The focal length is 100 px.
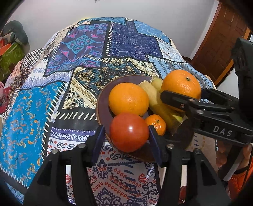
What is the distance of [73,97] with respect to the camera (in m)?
0.172

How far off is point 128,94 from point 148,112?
0.175 feet

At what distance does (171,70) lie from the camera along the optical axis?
0.954 ft

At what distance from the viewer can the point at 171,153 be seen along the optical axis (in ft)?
0.210

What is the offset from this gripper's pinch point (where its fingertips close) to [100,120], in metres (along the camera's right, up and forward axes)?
(-0.039, 0.009, 0.006)

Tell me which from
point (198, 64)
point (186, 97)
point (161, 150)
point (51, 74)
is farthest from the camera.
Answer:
point (198, 64)

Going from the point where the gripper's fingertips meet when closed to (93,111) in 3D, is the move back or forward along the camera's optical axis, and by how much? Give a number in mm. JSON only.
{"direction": "forward", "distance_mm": 29}

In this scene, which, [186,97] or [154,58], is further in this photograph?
[154,58]

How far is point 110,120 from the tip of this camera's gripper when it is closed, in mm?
29

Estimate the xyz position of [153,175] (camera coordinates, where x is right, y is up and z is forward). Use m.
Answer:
(0.038, -0.108, 0.109)

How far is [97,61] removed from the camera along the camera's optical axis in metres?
0.249

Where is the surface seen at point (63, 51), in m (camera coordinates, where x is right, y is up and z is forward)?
(-0.219, 0.175, 0.250)

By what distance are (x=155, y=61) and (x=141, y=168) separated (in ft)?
1.011

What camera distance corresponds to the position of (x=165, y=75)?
0.842ft

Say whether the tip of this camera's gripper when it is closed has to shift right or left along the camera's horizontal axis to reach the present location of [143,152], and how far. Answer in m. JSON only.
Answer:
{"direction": "right", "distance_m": 0.023}

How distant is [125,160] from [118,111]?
0.233ft

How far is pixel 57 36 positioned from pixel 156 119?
0.573 m

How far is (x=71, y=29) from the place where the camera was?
0.977ft

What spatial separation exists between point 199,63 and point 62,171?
2.334 metres

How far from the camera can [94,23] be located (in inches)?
12.32

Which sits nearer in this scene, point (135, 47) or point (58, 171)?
point (58, 171)

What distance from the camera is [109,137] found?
0.121m

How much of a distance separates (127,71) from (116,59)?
5.7 centimetres

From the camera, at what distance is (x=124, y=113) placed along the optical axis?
115mm

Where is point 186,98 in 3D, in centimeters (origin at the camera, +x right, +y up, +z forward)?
(7.0, 0.4, 10.0)

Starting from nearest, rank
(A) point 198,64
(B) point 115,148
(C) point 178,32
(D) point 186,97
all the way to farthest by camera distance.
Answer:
(D) point 186,97, (B) point 115,148, (C) point 178,32, (A) point 198,64

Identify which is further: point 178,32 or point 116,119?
point 178,32
